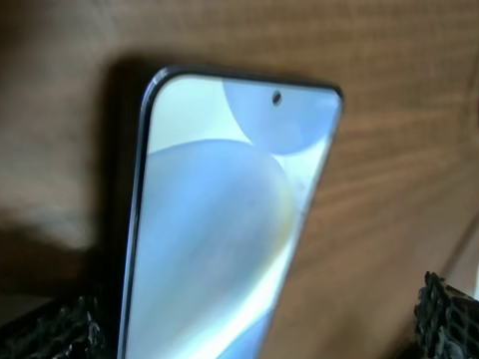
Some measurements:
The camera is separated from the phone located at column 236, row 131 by 8.8cm.
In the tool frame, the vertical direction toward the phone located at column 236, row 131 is up.
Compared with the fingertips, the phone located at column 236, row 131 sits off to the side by 0.8cm left.
